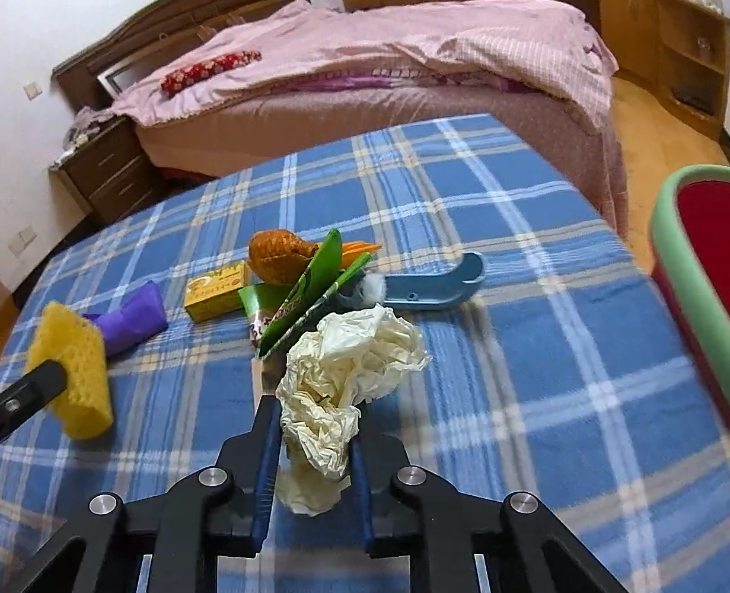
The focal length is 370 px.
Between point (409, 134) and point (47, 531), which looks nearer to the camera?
point (47, 531)

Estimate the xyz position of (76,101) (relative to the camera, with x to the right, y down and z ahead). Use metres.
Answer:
(-1.471, -1.082, 1.283)

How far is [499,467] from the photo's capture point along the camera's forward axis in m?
0.12

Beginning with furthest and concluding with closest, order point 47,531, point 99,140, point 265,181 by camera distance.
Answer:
point 99,140, point 265,181, point 47,531

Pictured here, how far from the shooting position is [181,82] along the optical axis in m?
1.23

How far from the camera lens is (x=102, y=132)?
1.25 metres

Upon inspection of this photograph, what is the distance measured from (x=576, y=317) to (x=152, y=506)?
7.28 inches

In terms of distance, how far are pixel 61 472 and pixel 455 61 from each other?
84.5cm

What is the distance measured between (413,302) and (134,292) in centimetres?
21.9

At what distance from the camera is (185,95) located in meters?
1.19

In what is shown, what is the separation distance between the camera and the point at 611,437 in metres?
0.12

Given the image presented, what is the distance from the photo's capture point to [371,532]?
0.207 ft

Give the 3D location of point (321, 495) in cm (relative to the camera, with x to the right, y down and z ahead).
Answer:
(-1.3, 6.4, 10.6)

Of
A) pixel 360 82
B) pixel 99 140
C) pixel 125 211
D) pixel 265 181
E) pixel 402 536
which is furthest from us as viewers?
pixel 125 211

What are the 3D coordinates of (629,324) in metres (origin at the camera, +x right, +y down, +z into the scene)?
(0.135, 0.012, 0.150)

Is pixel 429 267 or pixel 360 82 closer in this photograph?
pixel 429 267

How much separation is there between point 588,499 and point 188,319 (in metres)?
0.24

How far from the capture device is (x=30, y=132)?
3.715ft

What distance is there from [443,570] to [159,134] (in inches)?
67.27

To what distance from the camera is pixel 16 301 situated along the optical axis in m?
1.30

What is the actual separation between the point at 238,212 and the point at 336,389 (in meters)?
0.23

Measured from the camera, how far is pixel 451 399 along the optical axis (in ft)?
0.49

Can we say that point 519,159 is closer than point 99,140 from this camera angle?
Yes
